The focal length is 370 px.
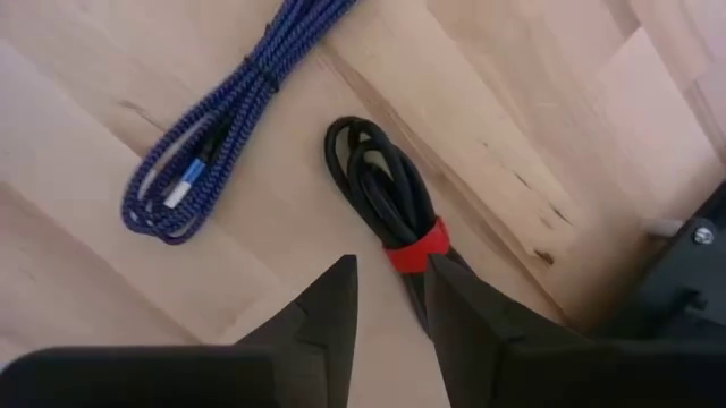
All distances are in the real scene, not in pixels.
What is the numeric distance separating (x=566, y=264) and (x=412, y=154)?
0.116 metres

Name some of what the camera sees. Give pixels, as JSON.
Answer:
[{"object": "black cable", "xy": [381, 188]}, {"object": "blue cable", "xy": [227, 119]}]

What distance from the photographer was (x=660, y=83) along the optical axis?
0.210 metres

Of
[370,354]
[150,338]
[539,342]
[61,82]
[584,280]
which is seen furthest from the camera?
[584,280]

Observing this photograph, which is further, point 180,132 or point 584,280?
point 584,280

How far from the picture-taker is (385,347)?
0.195 m

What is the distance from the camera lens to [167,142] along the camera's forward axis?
14.6 centimetres

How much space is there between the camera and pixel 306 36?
0.153m

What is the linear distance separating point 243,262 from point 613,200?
21.0 cm

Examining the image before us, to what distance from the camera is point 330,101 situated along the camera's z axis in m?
0.170

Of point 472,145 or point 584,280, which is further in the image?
point 584,280

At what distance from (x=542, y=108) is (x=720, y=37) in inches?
4.89

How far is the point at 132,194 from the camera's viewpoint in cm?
14.5

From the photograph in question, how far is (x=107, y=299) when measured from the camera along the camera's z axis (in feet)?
0.529

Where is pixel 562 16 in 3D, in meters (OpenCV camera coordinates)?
(0.106, -0.099, 0.190)

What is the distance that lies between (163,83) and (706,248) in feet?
0.938

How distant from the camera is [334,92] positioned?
6.69 inches

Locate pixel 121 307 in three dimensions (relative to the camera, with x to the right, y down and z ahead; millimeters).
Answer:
(-107, 46, 163)
